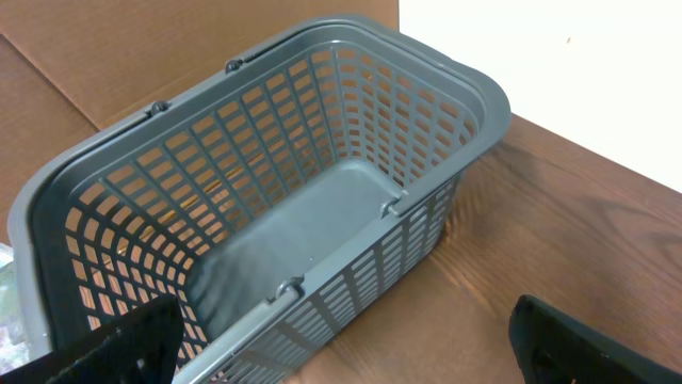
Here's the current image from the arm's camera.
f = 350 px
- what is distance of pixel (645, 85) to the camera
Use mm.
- About 476 mm.
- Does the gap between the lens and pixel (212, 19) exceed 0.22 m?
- Yes.
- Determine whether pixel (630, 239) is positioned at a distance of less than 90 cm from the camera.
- Yes.
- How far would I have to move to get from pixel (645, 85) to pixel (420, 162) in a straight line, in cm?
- About 33.1 cm.
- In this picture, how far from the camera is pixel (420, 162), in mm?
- About 478 mm.
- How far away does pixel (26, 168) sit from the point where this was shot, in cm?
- About 48.3 cm.
